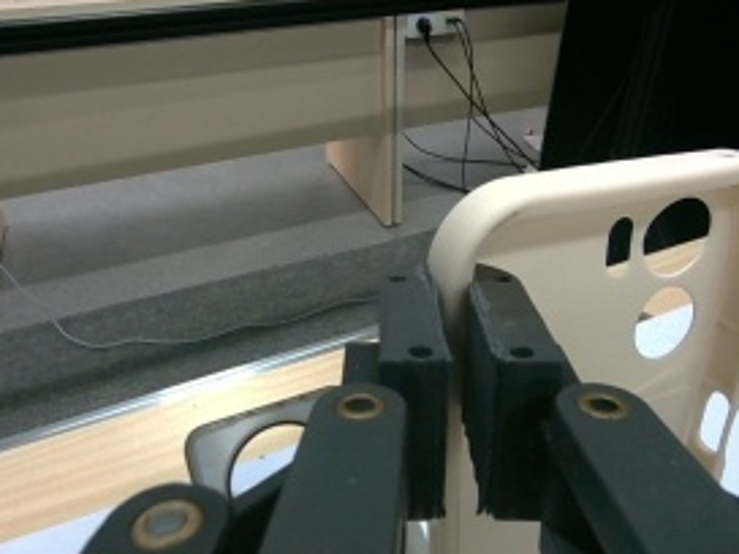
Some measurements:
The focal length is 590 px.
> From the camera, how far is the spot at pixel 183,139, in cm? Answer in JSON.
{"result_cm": 157.3}
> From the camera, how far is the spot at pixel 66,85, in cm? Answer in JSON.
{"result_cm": 139.7}
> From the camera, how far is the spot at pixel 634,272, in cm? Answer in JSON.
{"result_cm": 16.2}
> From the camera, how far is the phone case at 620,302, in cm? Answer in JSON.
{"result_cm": 16.5}
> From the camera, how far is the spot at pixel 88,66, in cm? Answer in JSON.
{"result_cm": 139.3}
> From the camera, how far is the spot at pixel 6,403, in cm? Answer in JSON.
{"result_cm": 139.7}
